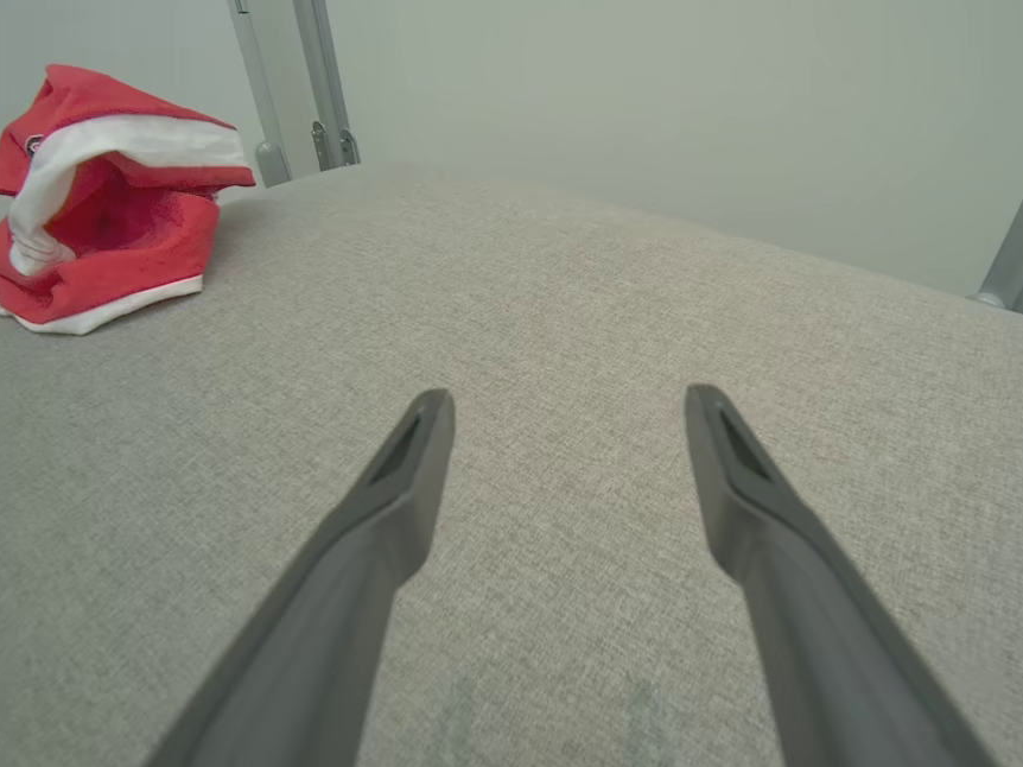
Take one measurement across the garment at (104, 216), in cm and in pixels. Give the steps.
Actual span ≈ 14.3 cm
Edges: (58, 332), (152, 97)
Span in pixels = √((152 − 58)² + (332 − 97)²) = 253 px
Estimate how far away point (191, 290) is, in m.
0.324
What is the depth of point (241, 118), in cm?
88.9
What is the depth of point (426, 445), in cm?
9.1
